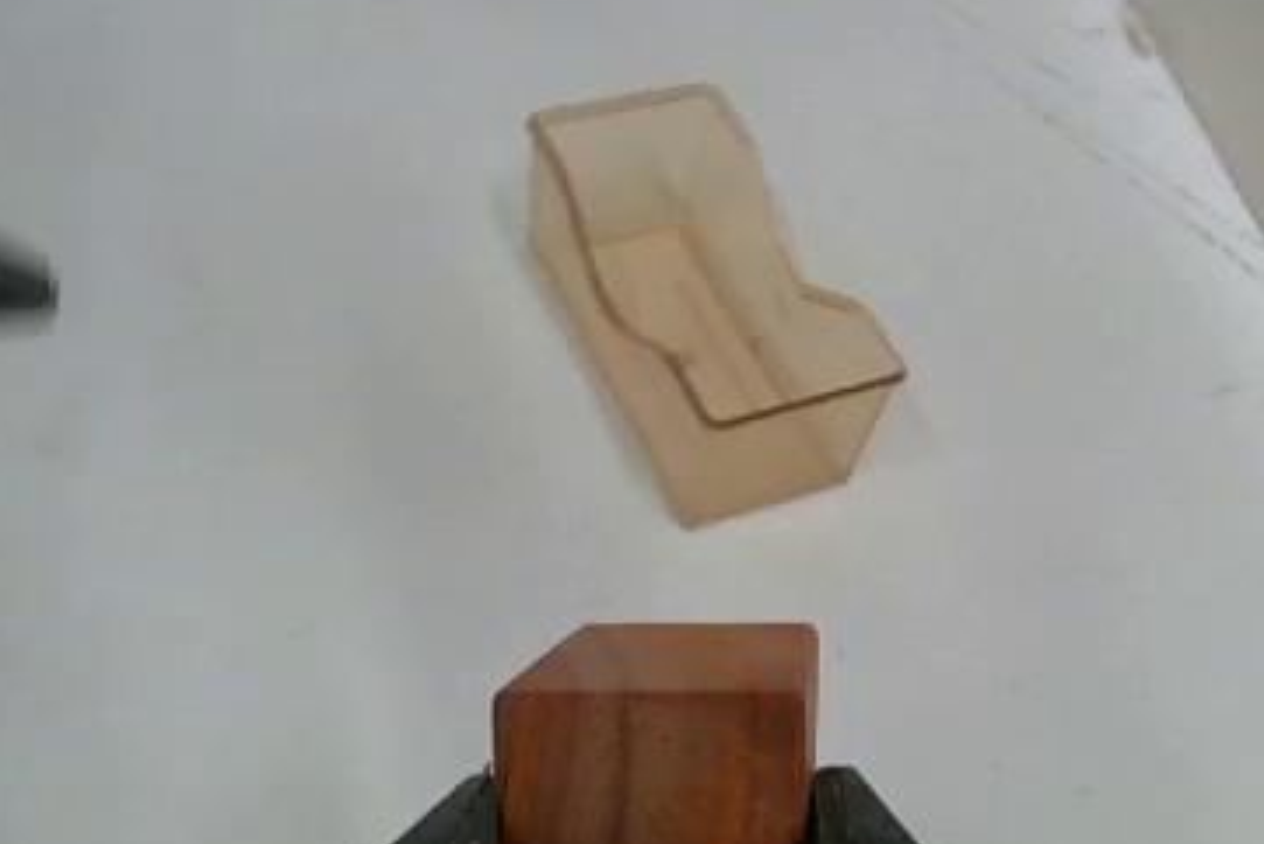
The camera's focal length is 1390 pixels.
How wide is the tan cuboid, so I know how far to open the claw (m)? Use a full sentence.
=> Edge to edge, the tan cuboid spans 0.085 metres.
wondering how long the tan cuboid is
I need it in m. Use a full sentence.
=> The overall length of the tan cuboid works out to 0.168 metres.
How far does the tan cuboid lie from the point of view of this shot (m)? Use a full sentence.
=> The tan cuboid lies at roughly 0.552 metres from the camera.
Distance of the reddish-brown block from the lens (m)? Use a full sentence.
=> The reddish-brown block appears at a camera distance of 0.130 metres.
